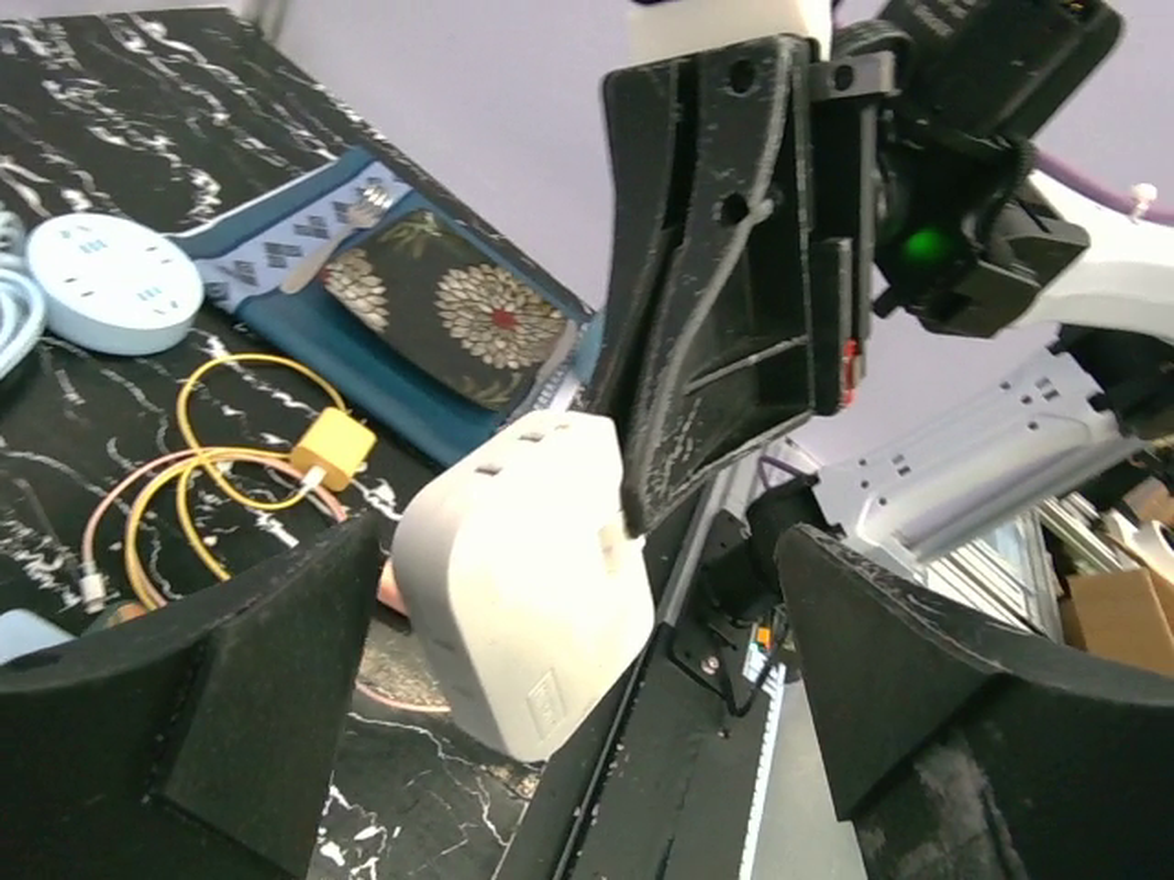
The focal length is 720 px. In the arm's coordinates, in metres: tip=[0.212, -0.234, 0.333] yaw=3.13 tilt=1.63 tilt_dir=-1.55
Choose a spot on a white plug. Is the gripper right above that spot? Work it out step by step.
White plug: at (516, 558)
Spot straight below the gripper: (580, 539)
Gap right in the image ≈ -0.017 m
Gap up in the image ≈ -0.013 m
Image right, in the arm's axes = (cos(yaw), sin(yaw)) = (cos(3.13), sin(3.13)) = (-1.000, 0.012)
Image up, in the arm's axes = (-sin(yaw), cos(yaw)) = (-0.012, -1.000)
Move = gap right · image right + gap up · image up = -0.017 · (-1.000, 0.012) + (-0.013) · (-0.012, -1.000) = (0.017, 0.013) m
Goal = tip + move = (0.212, -0.234) + (0.017, 0.013) = (0.229, -0.221) m
Length of the move = √(0.017² + 0.013²) = 0.021 m
Lined up (within 0.02 m)? 0.021 ≥ 0.02, so no
